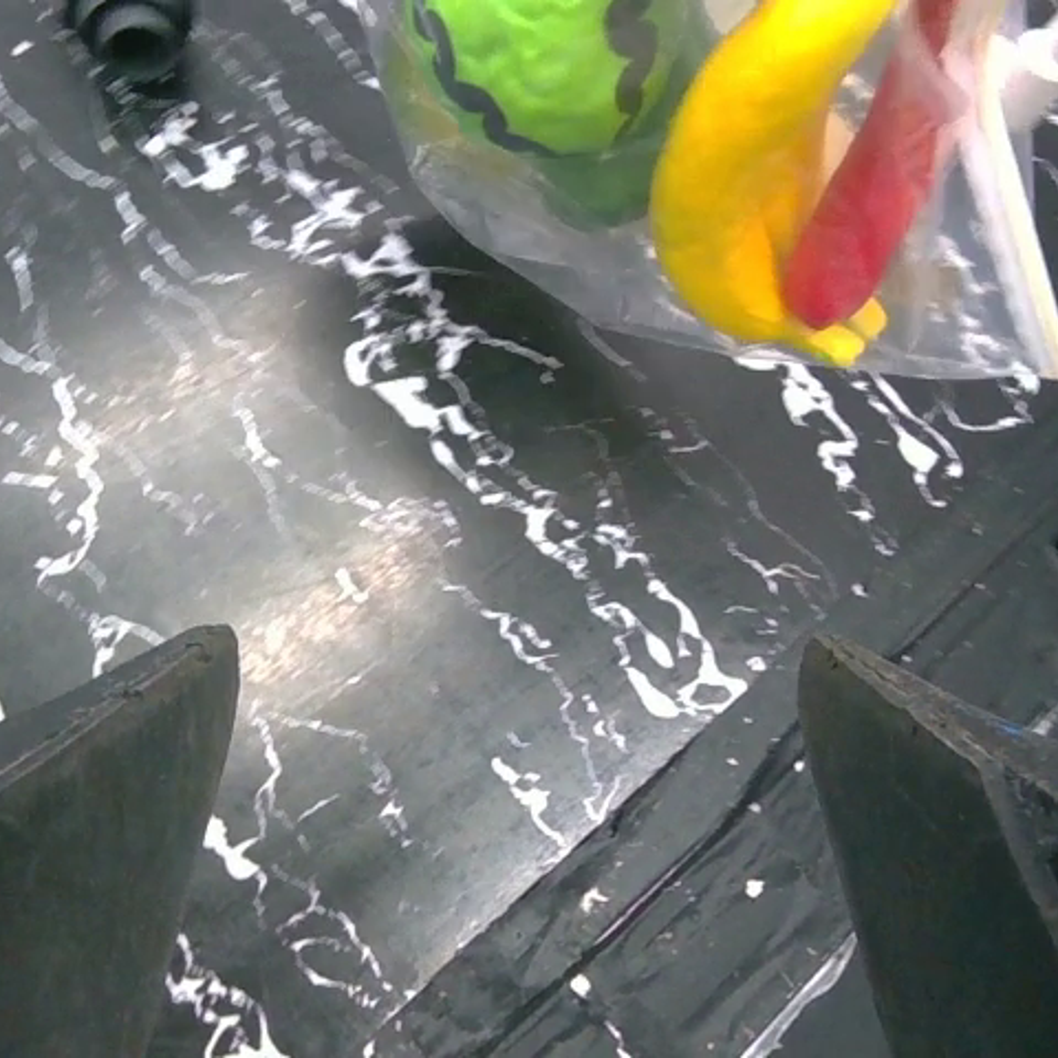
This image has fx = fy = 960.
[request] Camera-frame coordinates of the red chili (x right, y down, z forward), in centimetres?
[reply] (10.8, -10.9, 29.3)
